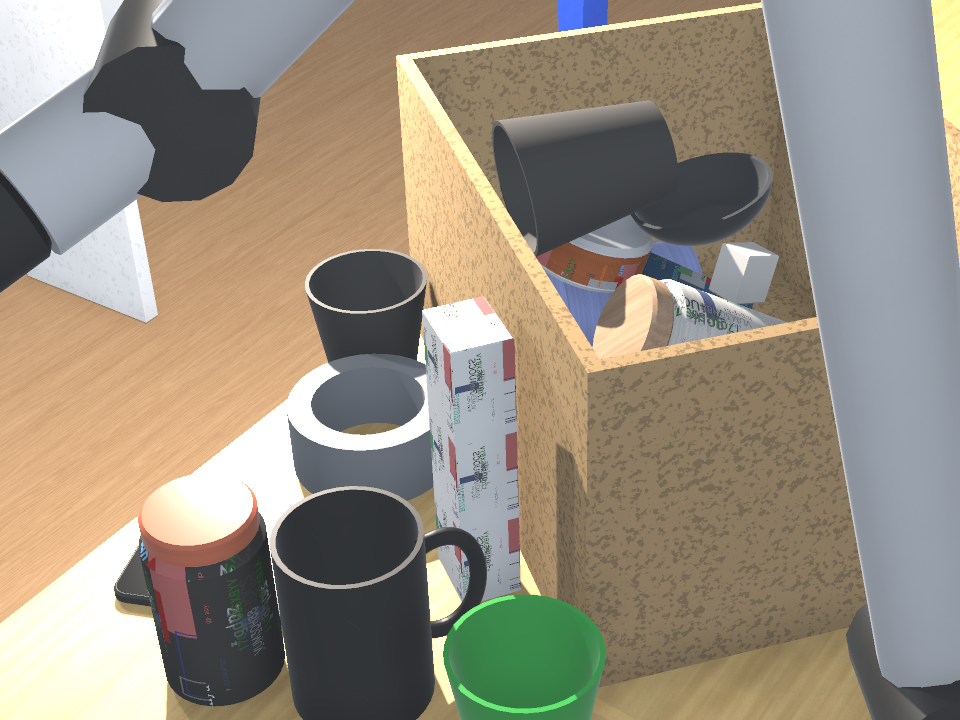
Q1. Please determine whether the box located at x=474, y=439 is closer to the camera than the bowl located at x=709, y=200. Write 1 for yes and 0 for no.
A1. 1

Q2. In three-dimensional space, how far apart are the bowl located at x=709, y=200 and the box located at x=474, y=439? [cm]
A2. 32.2 cm

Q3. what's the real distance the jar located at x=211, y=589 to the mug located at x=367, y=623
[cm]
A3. 8.6 cm

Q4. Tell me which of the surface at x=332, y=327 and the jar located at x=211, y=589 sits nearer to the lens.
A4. The jar located at x=211, y=589

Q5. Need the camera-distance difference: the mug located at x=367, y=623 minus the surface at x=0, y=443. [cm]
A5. -169.5 cm

